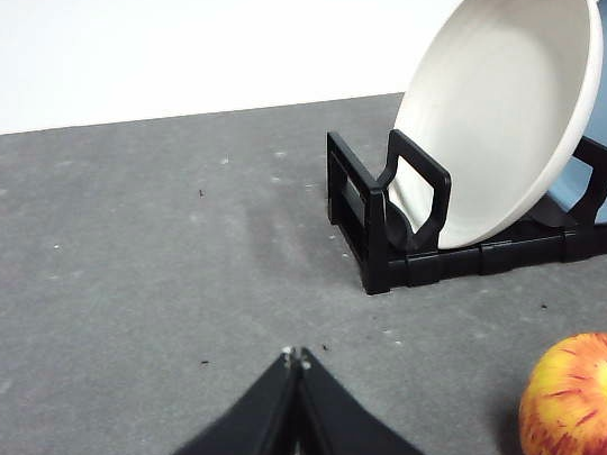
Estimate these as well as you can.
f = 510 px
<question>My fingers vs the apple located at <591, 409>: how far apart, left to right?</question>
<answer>right: 10.6 cm</answer>
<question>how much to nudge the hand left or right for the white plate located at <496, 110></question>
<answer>right: 14.6 cm</answer>
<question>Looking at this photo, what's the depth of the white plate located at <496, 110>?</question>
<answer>roughly 37.6 cm</answer>
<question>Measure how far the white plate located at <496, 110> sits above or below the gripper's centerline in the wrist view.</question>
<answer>up: 4.5 cm</answer>
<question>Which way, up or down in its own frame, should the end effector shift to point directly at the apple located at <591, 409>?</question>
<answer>down</answer>
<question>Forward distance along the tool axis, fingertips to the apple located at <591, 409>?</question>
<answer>roughly 3.9 cm</answer>
